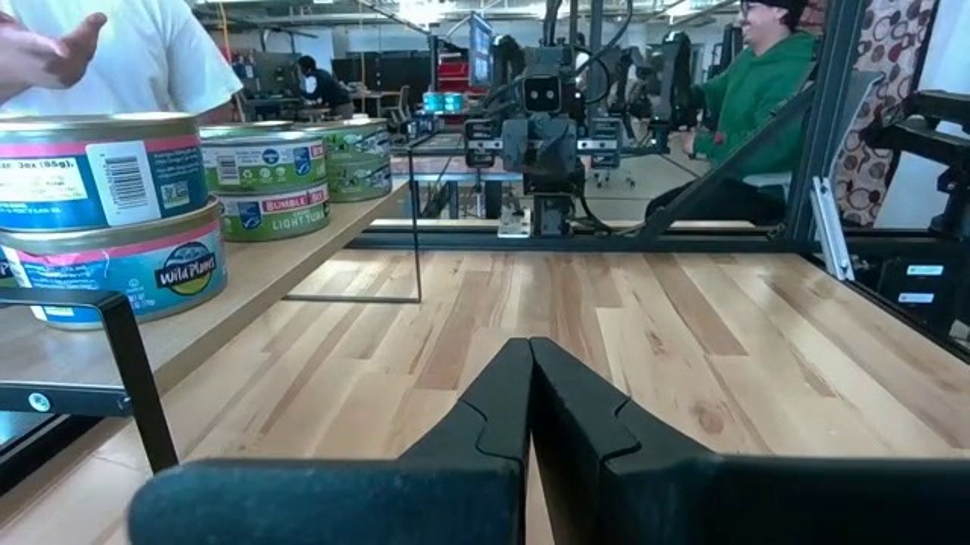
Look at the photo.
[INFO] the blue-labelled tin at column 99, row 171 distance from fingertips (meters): 0.19
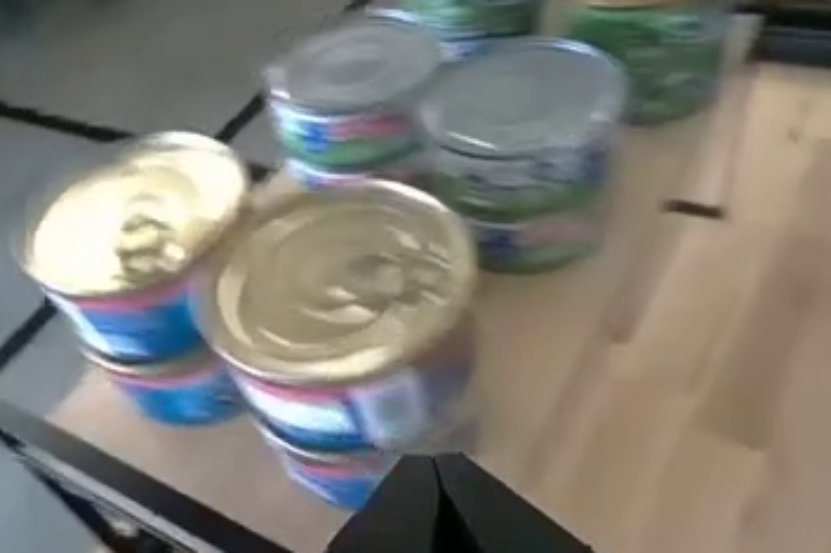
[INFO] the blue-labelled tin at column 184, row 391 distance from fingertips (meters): 0.20
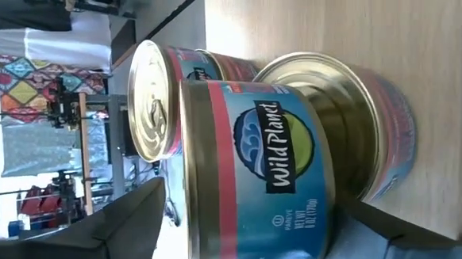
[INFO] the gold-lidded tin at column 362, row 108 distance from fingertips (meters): 0.06
